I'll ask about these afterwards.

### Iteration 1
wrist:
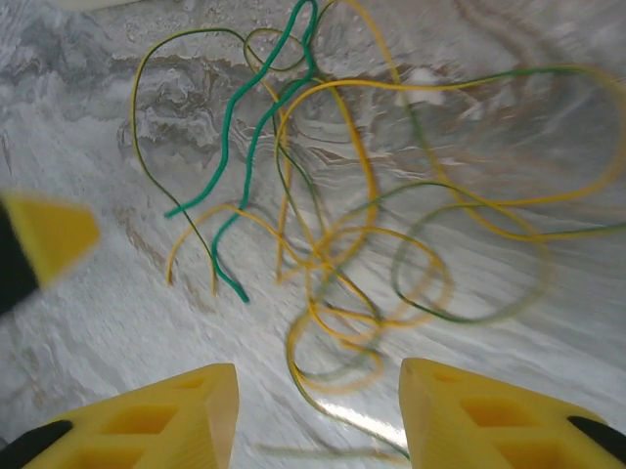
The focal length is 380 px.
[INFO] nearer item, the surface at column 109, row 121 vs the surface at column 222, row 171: The surface at column 222, row 171.

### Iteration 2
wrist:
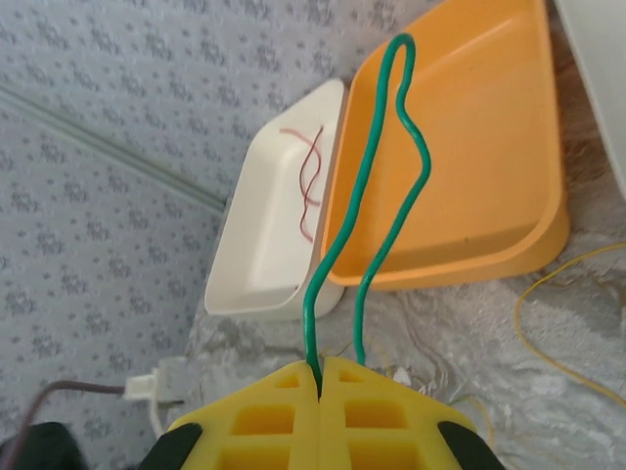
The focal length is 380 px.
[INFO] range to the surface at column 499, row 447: 11.5 in.
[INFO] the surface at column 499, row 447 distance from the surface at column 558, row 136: 9.5 in.

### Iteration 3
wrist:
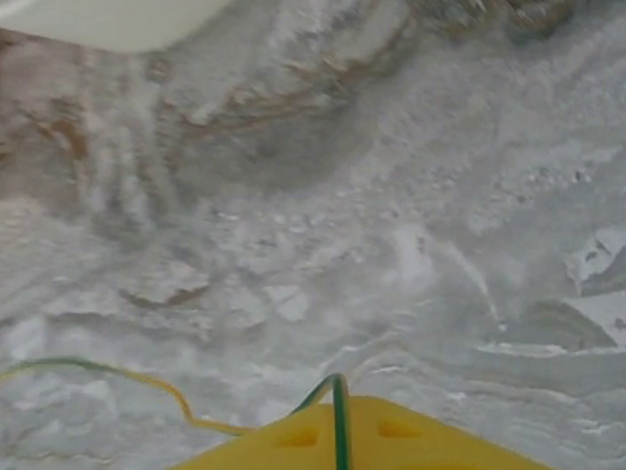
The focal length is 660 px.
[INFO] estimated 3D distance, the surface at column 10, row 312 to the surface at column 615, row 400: 9.2 in.
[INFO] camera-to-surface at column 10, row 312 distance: 11.2 in.
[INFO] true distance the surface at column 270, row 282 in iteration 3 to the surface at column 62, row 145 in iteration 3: 4.3 in.
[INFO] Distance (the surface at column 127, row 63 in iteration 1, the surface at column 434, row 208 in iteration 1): 10.1 in.

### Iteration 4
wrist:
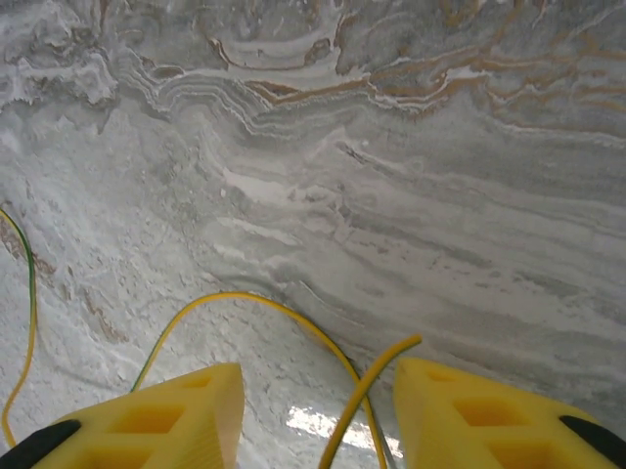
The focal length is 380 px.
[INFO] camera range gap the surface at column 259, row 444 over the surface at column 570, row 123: 1.3 in.
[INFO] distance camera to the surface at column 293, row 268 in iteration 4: 4.8 in.
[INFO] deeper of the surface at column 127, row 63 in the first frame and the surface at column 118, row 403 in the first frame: The surface at column 127, row 63 in the first frame.
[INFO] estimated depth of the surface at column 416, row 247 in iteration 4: 4.2 in.
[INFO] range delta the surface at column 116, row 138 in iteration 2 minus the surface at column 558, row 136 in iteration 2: 20.8 in.
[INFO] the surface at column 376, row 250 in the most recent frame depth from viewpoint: 4.4 in.
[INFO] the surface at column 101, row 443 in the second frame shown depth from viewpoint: 26.9 in.
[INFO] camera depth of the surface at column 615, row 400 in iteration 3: 7.1 in.
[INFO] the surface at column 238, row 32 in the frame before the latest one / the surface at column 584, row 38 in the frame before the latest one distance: 4.6 in.
